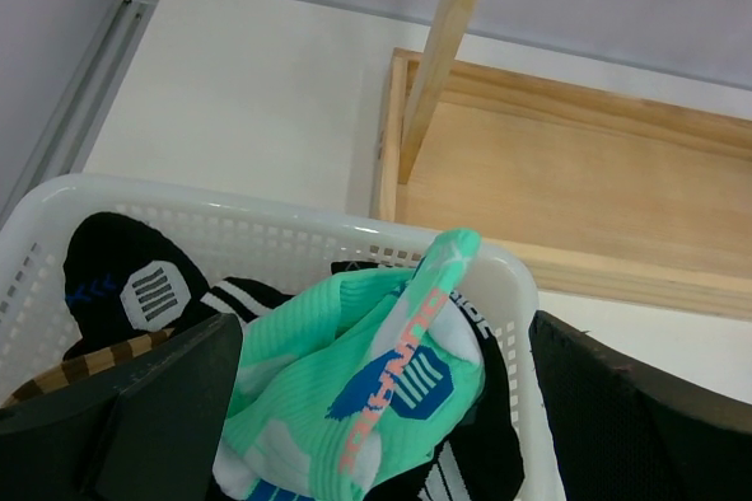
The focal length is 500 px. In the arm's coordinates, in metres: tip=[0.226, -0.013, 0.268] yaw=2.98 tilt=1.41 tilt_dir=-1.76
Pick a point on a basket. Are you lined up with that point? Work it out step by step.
Basket: at (18, 323)
Going straight down, the gripper lands at: (343, 411)
Offset right in the image ≈ -0.192 m
Offset up in the image ≈ 0.057 m
Image right, in the arm's axes = (cos(yaw), sin(yaw)) = (cos(2.98), sin(2.98)) = (-0.987, 0.161)
Image up, in the arm's axes = (-sin(yaw), cos(yaw)) = (-0.161, -0.987)
Move = offset right × image right + offset up × image up = -0.192 × (-0.987, 0.161) + 0.057 × (-0.161, -0.987) = (0.180, -0.087) m
Goal = tip + move = (0.226, -0.013) + (0.180, -0.087) = (0.406, -0.100) m
Length of the move = √(0.180² + (-0.087)²) = 0.200 m
Lined up (within 0.02 m)? 0.200 ≥ 0.02, so no
